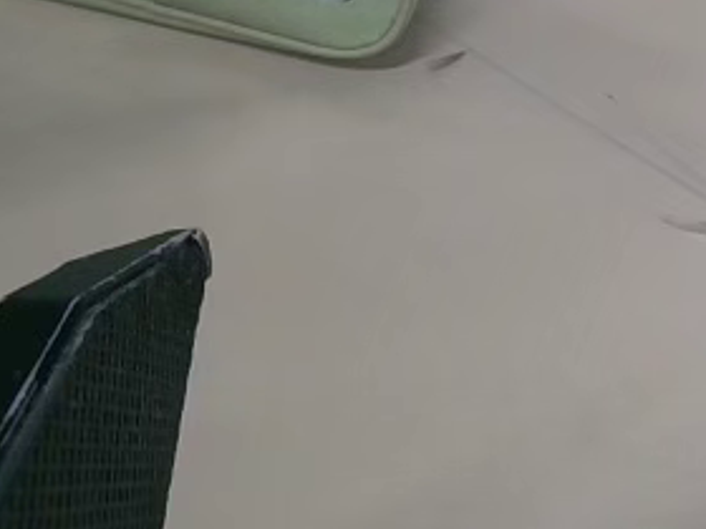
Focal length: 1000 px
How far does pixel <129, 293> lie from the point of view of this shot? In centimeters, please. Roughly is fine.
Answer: approx. 9 cm
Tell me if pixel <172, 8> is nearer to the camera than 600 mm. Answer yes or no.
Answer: yes
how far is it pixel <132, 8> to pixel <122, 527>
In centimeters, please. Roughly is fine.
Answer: approx. 37 cm
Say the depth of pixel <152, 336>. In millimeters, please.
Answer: approx. 91 mm
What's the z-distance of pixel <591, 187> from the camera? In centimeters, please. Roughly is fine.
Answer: approx. 36 cm
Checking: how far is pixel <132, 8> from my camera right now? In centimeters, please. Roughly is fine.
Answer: approx. 42 cm
